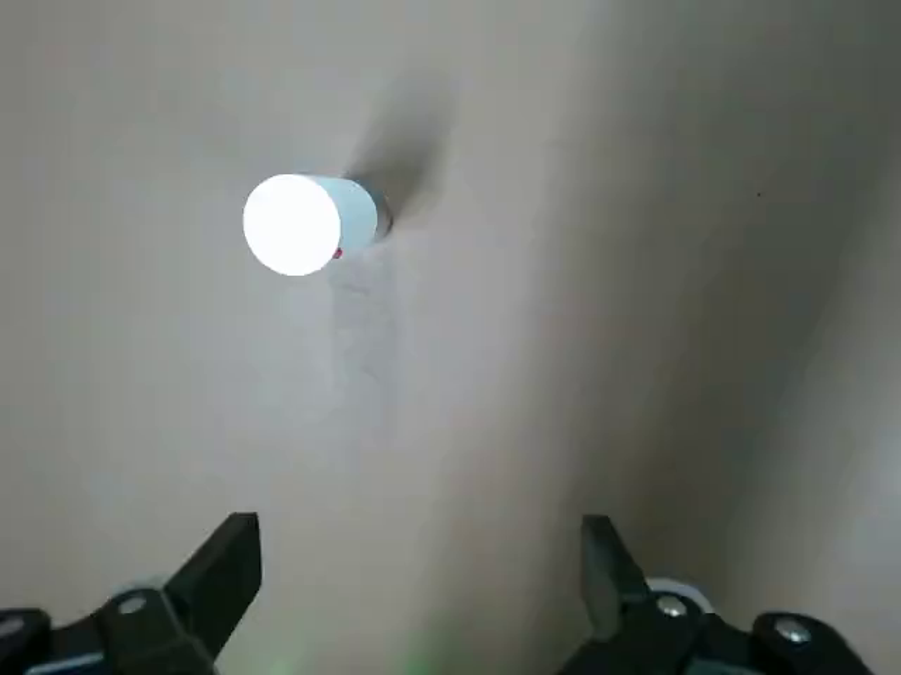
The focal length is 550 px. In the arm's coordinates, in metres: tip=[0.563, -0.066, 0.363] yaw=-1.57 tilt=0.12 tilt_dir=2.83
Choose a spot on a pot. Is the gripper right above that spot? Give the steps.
Pot: pixel (299, 221)
Spot straight below the gripper: (465, 306)
Gap right in the picture ≈ -0.092 m
Gap up in the picture ≈ 0.082 m
Picture right, in the arm's axes = (cos(yaw), sin(yaw)) = (cos(-1.57), sin(-1.57)) = (0.001, -1.000)
Picture up, in the arm's axes = (-sin(yaw), cos(yaw)) = (1.000, 0.001)
Move = gap right · picture right + gap up · picture up = -0.092 · (0.001, -1.000) + 0.082 · (1.000, 0.001) = (0.082, 0.092) m
Target = tip + move = (0.563, -0.066) + (0.082, 0.092) = (0.645, 0.026) m
Distance to move = √(0.082² + 0.092²) = 0.123 m
Lined up (within 0.02 m)? 0.123 ≥ 0.02, so no
